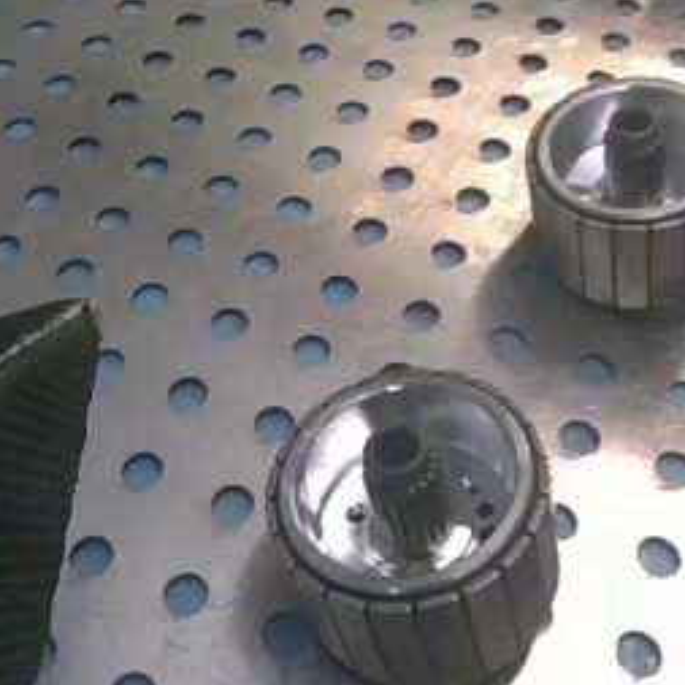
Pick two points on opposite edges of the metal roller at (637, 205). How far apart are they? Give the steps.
Physical span: about 4.1 cm
Edges: (637, 79), (637, 307)
Span in pixels = 307 - 79 = 228 px
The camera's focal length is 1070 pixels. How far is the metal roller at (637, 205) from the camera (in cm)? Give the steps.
Distance from the camera = focal length * physical span / span in pixels = 1070 * 4.1 / 228 = 19.2 cm
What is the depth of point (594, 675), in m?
0.14
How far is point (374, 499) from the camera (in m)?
0.14
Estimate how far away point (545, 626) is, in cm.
14.9
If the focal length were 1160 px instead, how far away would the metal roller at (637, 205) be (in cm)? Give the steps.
Distance from the camera = focal length * physical span / span in pixels = 1160 * 4.1 / 228 = 20.9 cm
